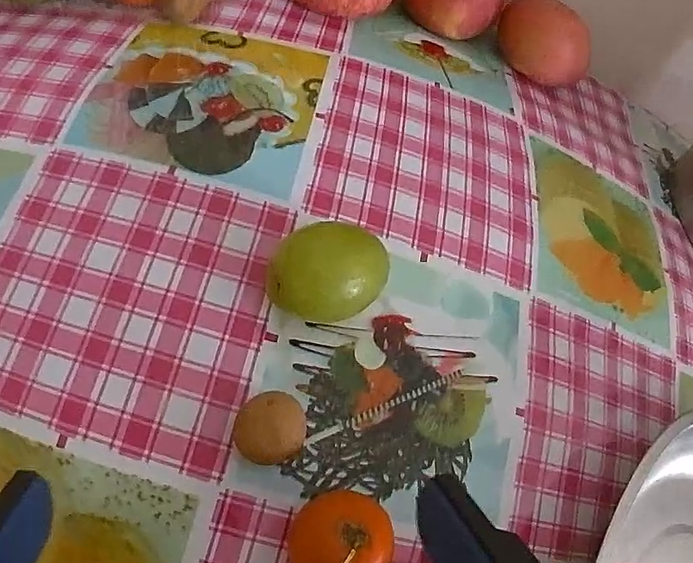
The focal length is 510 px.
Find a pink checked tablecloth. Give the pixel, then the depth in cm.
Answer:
[122, 266], 19.8 cm

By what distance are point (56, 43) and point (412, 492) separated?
305 mm

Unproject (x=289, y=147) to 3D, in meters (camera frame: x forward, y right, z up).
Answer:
(0.248, -0.026, 0.067)

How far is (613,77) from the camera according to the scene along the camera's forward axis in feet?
1.29

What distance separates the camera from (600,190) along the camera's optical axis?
313mm

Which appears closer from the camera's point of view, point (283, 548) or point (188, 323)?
point (283, 548)

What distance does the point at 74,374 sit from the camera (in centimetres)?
17.2

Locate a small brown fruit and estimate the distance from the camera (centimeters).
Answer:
[269,427], 16.7 centimeters

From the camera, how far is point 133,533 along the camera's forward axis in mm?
154

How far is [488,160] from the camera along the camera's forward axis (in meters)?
0.28

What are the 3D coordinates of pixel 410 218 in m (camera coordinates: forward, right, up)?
(0.249, 0.032, 0.031)

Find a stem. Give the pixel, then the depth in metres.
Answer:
[348, 558], 0.142 metres

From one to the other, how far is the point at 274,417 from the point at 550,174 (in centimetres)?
23.3

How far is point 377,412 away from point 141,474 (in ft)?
0.32

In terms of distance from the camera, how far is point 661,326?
27.8 cm

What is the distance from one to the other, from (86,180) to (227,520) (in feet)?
0.53

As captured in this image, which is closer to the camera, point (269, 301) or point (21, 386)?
point (21, 386)

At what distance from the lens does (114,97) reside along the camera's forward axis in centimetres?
23.3

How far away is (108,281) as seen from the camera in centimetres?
19.3

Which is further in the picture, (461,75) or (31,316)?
(461,75)
